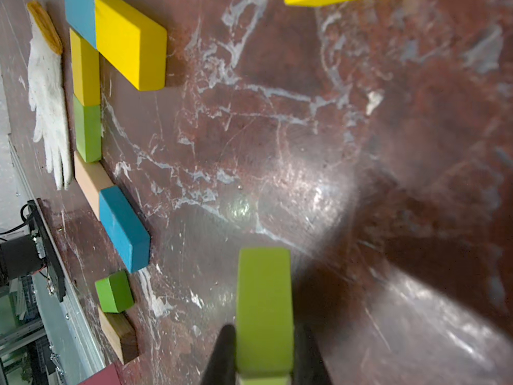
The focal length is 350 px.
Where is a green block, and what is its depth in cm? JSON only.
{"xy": [265, 323], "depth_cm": 9.0}
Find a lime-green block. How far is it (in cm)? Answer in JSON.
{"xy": [86, 114], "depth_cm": 27.2}
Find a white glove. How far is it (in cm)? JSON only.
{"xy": [45, 93], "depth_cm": 37.3}
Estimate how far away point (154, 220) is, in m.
0.24
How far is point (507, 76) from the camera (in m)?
0.07
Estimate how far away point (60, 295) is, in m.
0.59
